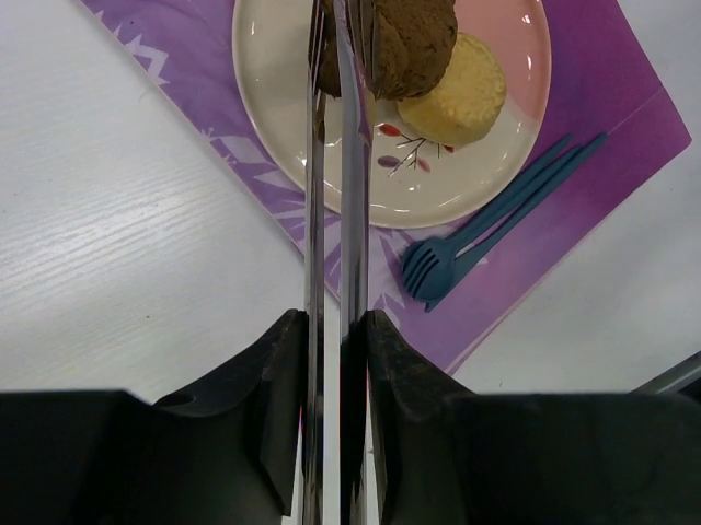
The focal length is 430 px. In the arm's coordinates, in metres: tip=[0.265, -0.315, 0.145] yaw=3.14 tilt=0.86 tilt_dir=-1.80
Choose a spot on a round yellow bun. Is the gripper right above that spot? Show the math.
Round yellow bun: pixel (456, 115)
Going straight down, the gripper lands at: (336, 315)
Error right in the image: about 0.089 m
Error up in the image: about 0.098 m
Image right, in the arm's axes = (cos(yaw), sin(yaw)) = (cos(3.14), sin(3.14)) = (-1.000, 0.002)
Image up, in the arm's axes = (-sin(yaw), cos(yaw)) = (-0.002, -1.000)
Move = error right * image right + error up * image up = 0.089 * (-1.000, 0.002) + 0.098 * (-0.002, -1.000) = (-0.089, -0.098) m
New position = tip + move = (0.265, -0.315) + (-0.089, -0.098) = (0.176, -0.413) m
Length of the move = sqrt((-0.089)^2 + (-0.098)^2) = 0.132 m
Lined up (within 0.02 m)? 0.132 >= 0.02, so no
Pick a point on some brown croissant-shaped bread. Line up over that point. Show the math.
Brown croissant-shaped bread: pixel (417, 27)
Going straight down, the gripper lands at: (336, 315)
Error right in the image: about 0.056 m
Error up in the image: about 0.133 m
Image right, in the arm's axes = (cos(yaw), sin(yaw)) = (cos(3.14), sin(3.14)) = (-1.000, 0.002)
Image up, in the arm's axes = (-sin(yaw), cos(yaw)) = (-0.002, -1.000)
Move = error right * image right + error up * image up = 0.056 * (-1.000, 0.002) + 0.133 * (-0.002, -1.000) = (-0.056, -0.133) m
New position = tip + move = (0.265, -0.315) + (-0.056, -0.133) = (0.209, -0.448) m
Length of the move = sqrt((-0.056)^2 + (-0.133)^2) = 0.144 m
Already lined up (within 0.02 m)? 0.144 >= 0.02, so no
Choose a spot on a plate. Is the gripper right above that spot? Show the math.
Plate: pixel (427, 185)
Going straight down, the gripper lands at: (336, 315)
Error right in the image: about 0.088 m
Error up in the image: about 0.064 m
Image right, in the arm's axes = (cos(yaw), sin(yaw)) = (cos(3.14), sin(3.14)) = (-1.000, 0.002)
Image up, in the arm's axes = (-sin(yaw), cos(yaw)) = (-0.002, -1.000)
Move = error right * image right + error up * image up = 0.088 * (-1.000, 0.002) + 0.064 * (-0.002, -1.000) = (-0.088, -0.064) m
New position = tip + move = (0.265, -0.315) + (-0.088, -0.064) = (0.177, -0.379) m
Length of the move = sqrt((-0.088)^2 + (-0.064)^2) = 0.109 m
Lined up (within 0.02 m)? 0.109 >= 0.02, so no
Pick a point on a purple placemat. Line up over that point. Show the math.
Purple placemat: pixel (607, 88)
Going straight down, the gripper lands at: (336, 315)
Error right in the image: about 0.231 m
Error up in the image: about 0.138 m
Image right, in the arm's axes = (cos(yaw), sin(yaw)) = (cos(3.14), sin(3.14)) = (-1.000, 0.002)
Image up, in the arm's axes = (-sin(yaw), cos(yaw)) = (-0.002, -1.000)
Move = error right * image right + error up * image up = 0.231 * (-1.000, 0.002) + 0.138 * (-0.002, -1.000) = (-0.231, -0.138) m
New position = tip + move = (0.265, -0.315) + (-0.231, -0.138) = (0.034, -0.453) m
Length of the move = sqrt((-0.231)^2 + (-0.138)^2) = 0.269 m
Already lined up (within 0.02 m)? 0.269 >= 0.02, so no
